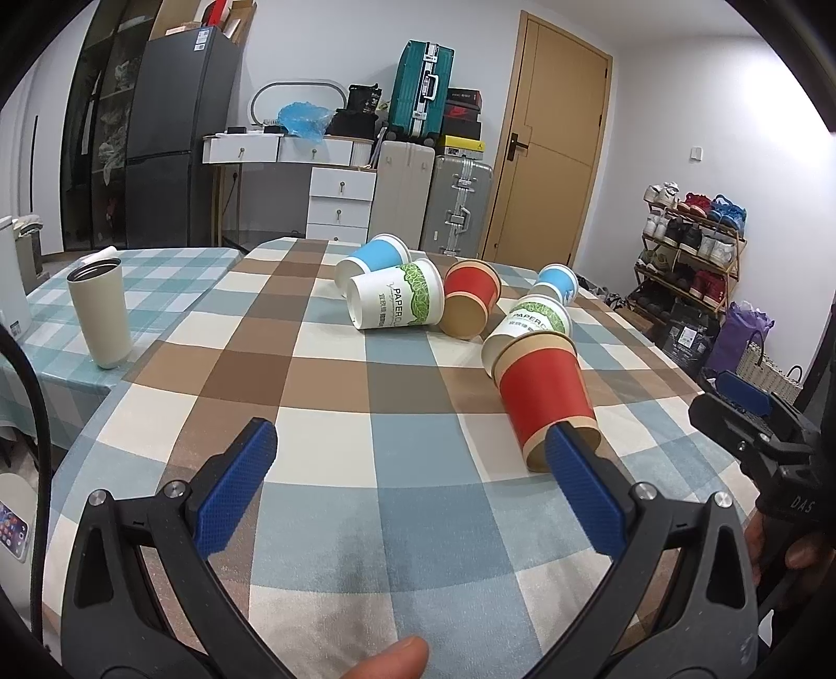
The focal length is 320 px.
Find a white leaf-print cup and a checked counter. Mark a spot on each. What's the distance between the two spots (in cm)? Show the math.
White leaf-print cup: pixel (397, 301), depth: about 34.7 cm
Checked counter: pixel (418, 523), depth: about 17.1 cm
Difference across the image: about 15.0 cm
Depth difference = 34.7 - 17.1 = 17.6 cm
Total distance = sqrt(difference across the image^2 + depth difference^2) = sqrt(15.0^2 + 17.6^2) = 23.1 cm
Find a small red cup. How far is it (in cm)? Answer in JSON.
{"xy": [471, 298], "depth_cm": 36.2}
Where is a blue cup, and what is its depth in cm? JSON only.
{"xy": [376, 256], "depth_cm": 42.7}
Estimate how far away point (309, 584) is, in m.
0.123
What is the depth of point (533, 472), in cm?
21.7
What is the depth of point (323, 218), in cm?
176.1
